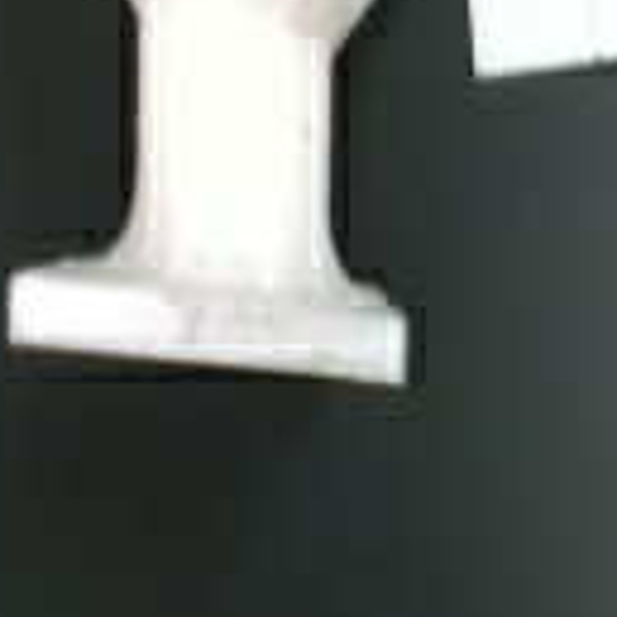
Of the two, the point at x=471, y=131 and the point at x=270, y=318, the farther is the point at x=471, y=131.
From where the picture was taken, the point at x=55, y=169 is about 0.169 meters away.
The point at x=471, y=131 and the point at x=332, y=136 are 0.032 meters apart.
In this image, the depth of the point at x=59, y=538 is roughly 0.158 meters.
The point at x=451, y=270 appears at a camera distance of 0.168 meters.
